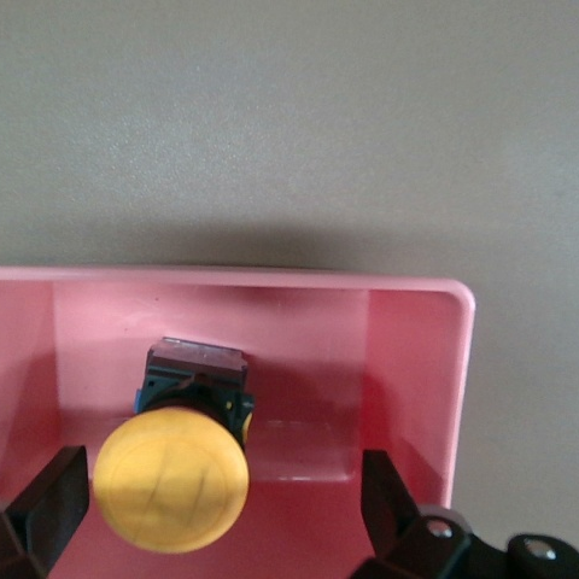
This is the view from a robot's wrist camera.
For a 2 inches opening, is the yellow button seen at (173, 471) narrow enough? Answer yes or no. Yes.
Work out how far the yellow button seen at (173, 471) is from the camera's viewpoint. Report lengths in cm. 11.4 centimeters.
